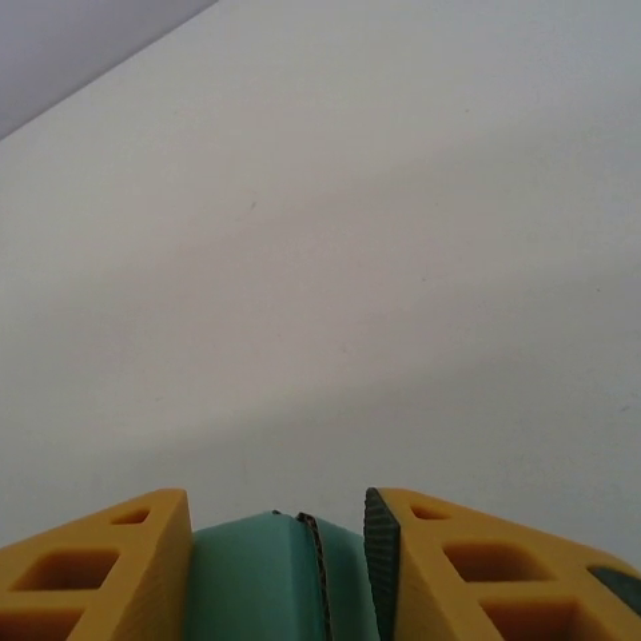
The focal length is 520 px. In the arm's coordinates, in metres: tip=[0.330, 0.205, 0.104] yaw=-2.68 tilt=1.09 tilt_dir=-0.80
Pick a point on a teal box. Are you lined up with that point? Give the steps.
Teal box: pixel (257, 581)
Where the gripper would land if lowered vertically: (291, 518)
Offset right in the picture ≈ -0.001 m
Offset up in the picture ≈ -0.011 m
Picture right, in the arm's axes = (cos(yaw), sin(yaw)) = (cos(-2.68), sin(-2.68)) = (-0.895, -0.445)
Picture up, in the arm's axes = (-sin(yaw), cos(yaw)) = (0.445, -0.895)
Move = offset right × picture right + offset up × picture up = -0.001 × (-0.895, -0.445) + (-0.011) × (0.445, -0.895) = (-0.004, 0.010) m
New position = tip + move = (0.330, 0.205) + (-0.004, 0.010) = (0.326, 0.215) m
Distance to move = √((-0.004)² + 0.010²) = 0.011 m
Lined up (within 0.02 m)? 0.011 < 0.02, so yes
